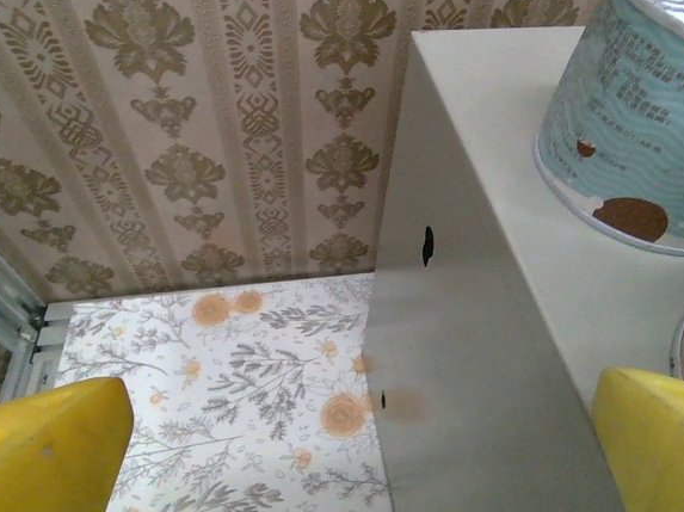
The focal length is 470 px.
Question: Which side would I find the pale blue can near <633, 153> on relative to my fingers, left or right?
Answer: My answer: right.

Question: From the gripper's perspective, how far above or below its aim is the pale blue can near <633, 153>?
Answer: You need 35 mm up.

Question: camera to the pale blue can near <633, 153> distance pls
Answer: Roughly 124 mm.

